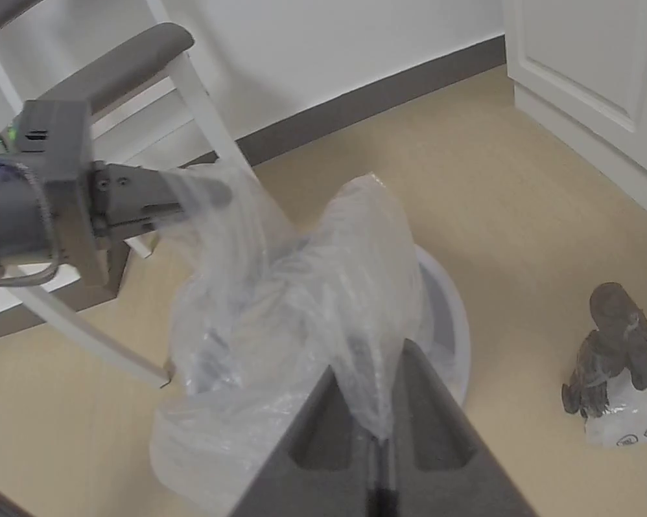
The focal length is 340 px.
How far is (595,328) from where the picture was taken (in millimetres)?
369

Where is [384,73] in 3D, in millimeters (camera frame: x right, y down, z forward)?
(149, -470, 760)

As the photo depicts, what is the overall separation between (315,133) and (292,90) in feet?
0.454

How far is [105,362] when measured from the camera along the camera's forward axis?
675 mm

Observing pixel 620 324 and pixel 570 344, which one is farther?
pixel 570 344

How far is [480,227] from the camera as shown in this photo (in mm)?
532

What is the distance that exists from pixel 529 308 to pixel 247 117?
2.456 ft

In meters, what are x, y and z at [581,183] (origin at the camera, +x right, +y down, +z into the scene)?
(0.465, -0.113, 0.487)

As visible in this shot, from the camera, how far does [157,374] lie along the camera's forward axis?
1.859 feet

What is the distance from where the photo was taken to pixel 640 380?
215 millimetres

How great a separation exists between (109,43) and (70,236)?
2.401 feet

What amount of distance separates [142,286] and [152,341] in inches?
6.79

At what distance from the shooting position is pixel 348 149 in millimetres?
800

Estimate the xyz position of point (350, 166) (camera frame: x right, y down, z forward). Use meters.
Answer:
(0.061, -0.213, 0.761)

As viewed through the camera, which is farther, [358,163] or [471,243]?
[358,163]

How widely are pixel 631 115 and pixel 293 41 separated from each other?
701 millimetres

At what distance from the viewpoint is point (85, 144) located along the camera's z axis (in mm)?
131

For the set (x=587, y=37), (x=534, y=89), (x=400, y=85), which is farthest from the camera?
(x=400, y=85)

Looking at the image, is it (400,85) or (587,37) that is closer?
(587,37)

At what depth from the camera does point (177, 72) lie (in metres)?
0.299

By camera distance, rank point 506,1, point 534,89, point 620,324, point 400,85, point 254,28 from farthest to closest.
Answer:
point 400,85 > point 254,28 > point 534,89 > point 506,1 > point 620,324

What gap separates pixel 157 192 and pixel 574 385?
0.409 metres

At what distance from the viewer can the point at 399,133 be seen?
765 mm
